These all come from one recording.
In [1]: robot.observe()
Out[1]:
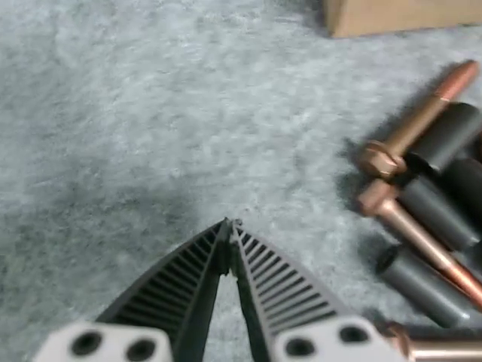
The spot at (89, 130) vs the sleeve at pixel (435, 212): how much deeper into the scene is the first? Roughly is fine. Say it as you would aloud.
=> three centimetres
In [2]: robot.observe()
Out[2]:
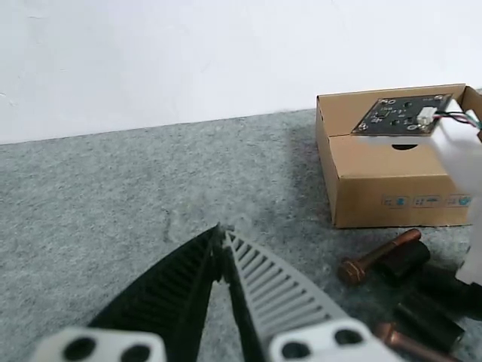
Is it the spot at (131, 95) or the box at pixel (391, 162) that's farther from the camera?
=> the spot at (131, 95)
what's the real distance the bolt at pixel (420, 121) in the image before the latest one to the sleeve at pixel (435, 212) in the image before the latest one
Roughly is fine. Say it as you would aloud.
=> four centimetres
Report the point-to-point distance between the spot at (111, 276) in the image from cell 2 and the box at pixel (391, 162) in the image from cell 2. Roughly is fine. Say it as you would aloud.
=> twenty-seven centimetres
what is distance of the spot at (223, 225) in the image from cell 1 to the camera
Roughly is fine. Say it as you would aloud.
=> thirteen centimetres
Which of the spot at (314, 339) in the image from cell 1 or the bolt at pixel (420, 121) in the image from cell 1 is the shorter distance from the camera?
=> the spot at (314, 339) in the image from cell 1
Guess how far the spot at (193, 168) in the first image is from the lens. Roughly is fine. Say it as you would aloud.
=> seventeen centimetres
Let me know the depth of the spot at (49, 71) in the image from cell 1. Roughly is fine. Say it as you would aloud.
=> eighteen centimetres
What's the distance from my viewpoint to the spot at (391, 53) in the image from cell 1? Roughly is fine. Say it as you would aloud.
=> eighteen centimetres
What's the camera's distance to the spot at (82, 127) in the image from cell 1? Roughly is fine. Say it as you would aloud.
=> eighteen centimetres
